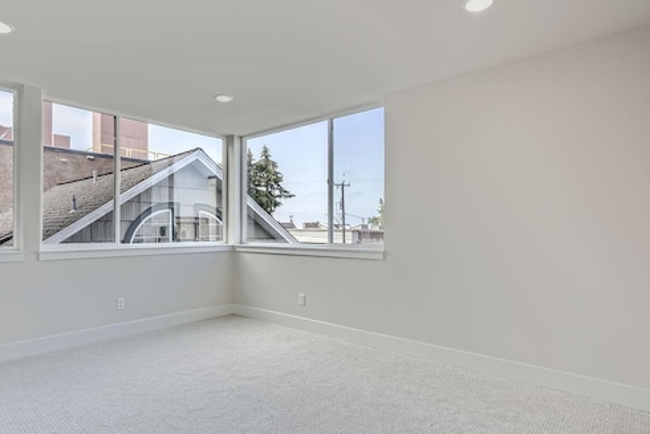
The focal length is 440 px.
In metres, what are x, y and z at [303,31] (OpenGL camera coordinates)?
(-0.14, 1.15, -2.70)

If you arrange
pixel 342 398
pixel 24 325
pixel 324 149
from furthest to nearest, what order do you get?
1. pixel 324 149
2. pixel 24 325
3. pixel 342 398

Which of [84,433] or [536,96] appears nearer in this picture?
[84,433]

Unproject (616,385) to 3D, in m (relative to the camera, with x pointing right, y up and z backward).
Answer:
(1.79, -1.04, -2.82)

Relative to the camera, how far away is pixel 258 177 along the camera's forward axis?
5.40 m

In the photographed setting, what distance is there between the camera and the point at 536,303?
3142mm

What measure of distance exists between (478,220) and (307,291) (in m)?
1.95

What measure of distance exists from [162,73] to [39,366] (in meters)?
2.47

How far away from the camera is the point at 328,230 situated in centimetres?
469

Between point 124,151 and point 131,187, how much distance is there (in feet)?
1.27

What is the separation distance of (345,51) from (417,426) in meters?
2.40

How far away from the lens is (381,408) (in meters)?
2.67

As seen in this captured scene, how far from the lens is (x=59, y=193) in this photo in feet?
12.9

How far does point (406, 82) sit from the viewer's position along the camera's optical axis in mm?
3703

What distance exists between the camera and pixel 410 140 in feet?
12.6

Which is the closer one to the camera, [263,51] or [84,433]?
[84,433]

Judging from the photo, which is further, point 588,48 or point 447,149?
point 447,149

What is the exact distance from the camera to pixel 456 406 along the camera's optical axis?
2.73 meters

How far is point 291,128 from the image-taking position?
504 centimetres

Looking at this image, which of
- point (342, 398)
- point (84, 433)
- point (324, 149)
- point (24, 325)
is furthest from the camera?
point (324, 149)

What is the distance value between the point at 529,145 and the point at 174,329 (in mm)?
3684

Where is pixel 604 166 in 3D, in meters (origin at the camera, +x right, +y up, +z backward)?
(1.75, 0.32, -2.89)

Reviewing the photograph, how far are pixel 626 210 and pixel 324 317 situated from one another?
8.80ft
